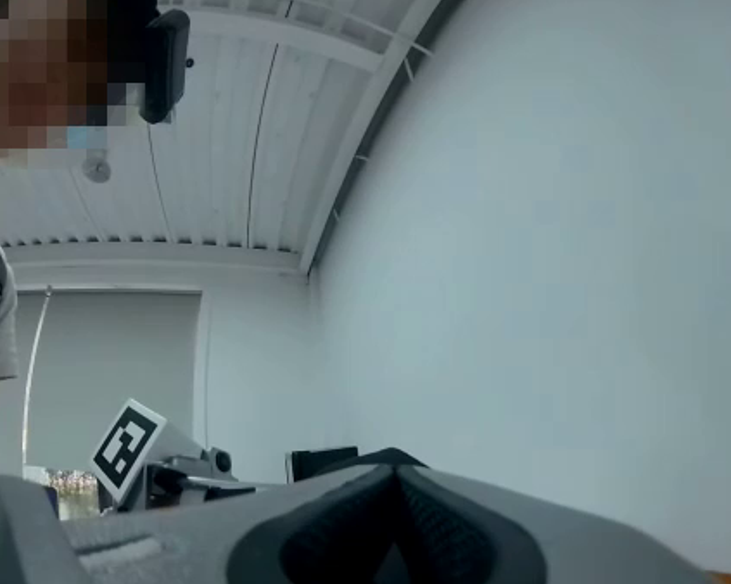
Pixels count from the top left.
Distance of the spot at pixel (406, 398) from camera < 70 centimetres?
No
Relative to the camera, is the spot at pixel (249, 190) farther off than the spot at pixel (465, 177)?
Yes
which is deeper the spot at pixel (370, 123) or the spot at pixel (294, 185)
Answer in a sentence.
The spot at pixel (294, 185) is further away.
From where this photo was taken, how far away is the spot at pixel (303, 330) in centimetres? Answer in a sentence.
The spot at pixel (303, 330) sits about 239 centimetres away.
the camera and the spot at pixel (419, 149) more than 200 centimetres apart?
No
